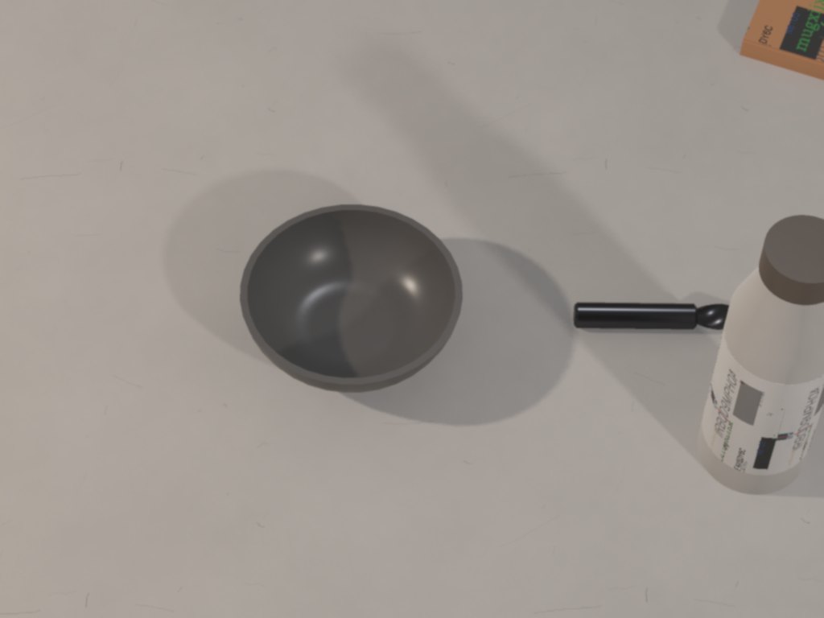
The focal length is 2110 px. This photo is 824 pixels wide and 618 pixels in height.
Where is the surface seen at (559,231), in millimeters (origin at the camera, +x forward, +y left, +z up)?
(905, -63, 33)

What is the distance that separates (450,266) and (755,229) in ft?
0.467

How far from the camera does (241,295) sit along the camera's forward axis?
0.846 meters

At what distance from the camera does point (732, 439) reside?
0.806 meters

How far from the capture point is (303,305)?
2.870ft

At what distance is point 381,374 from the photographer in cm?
85.2

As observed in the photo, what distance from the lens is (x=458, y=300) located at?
847 millimetres

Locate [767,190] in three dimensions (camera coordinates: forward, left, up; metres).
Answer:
(0.920, -0.155, 0.052)

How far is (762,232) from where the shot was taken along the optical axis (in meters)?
0.906

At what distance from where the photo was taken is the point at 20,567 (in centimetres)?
80.6

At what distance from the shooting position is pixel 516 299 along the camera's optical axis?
0.883 m

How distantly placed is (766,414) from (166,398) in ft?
0.789

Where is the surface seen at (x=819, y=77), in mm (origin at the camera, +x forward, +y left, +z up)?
(958, -185, 105)

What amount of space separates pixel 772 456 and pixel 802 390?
0.147 ft

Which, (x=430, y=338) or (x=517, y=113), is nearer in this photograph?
(x=430, y=338)

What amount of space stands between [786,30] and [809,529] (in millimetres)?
255

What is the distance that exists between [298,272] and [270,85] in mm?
114

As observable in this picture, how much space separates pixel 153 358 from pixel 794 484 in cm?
26.3

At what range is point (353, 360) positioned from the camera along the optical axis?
0.859 m

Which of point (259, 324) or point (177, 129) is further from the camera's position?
point (177, 129)
